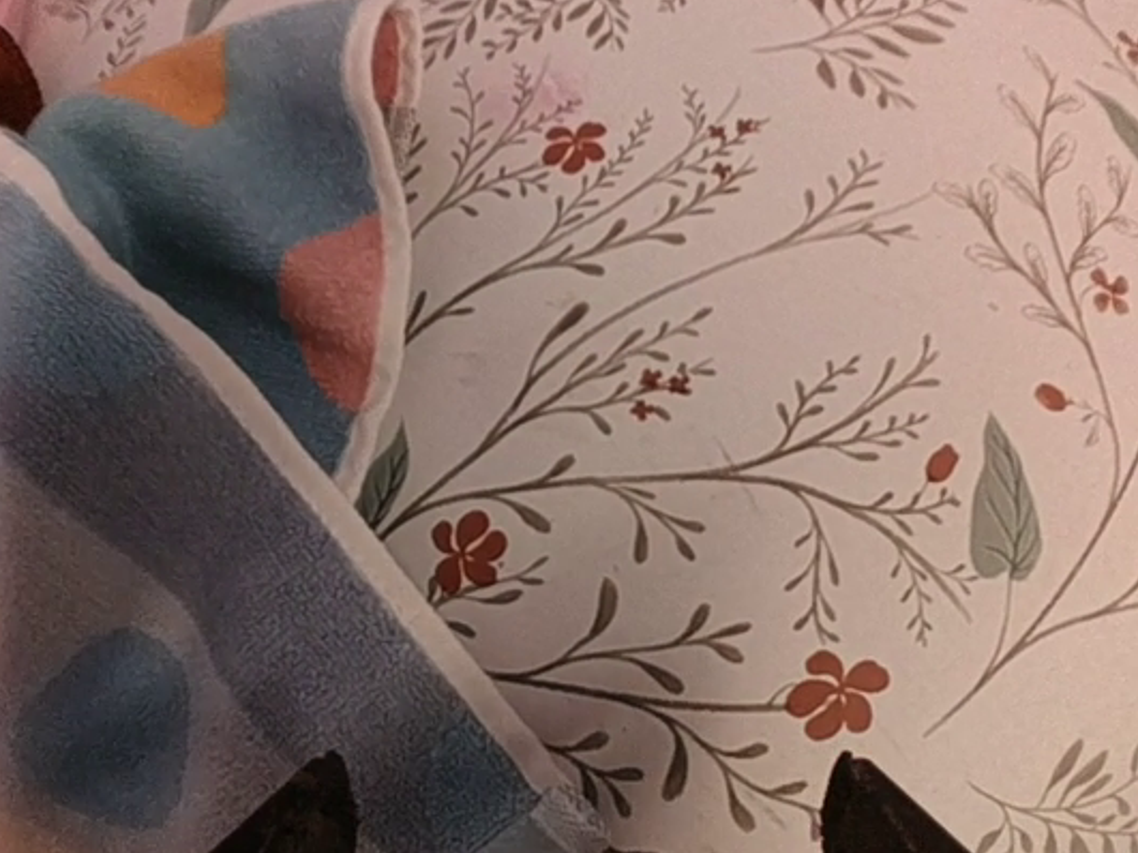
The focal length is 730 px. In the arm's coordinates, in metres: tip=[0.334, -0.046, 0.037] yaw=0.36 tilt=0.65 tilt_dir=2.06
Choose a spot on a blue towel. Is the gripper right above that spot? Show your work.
Blue towel: pixel (144, 549)
Spot straight below the gripper: (608, 745)
Offset right in the image ~ -0.078 m
Offset up in the image ~ 0.034 m
Image right, in the arm's axes = (cos(yaw), sin(yaw)) = (cos(0.36), sin(0.36)) = (0.936, 0.352)
Image up, in the arm's axes = (-sin(yaw), cos(yaw)) = (-0.352, 0.936)
Move = offset right * image right + offset up * image up = -0.078 * (0.936, 0.352) + 0.034 * (-0.352, 0.936) = (-0.085, 0.004) m
New position = tip + move = (0.334, -0.046) + (-0.085, 0.004) = (0.249, -0.042) m
Distance to move = sqrt((-0.085)**2 + 0.004**2) = 0.085 m
Lined up (within 0.02 m)? 0.085 >= 0.02, so no
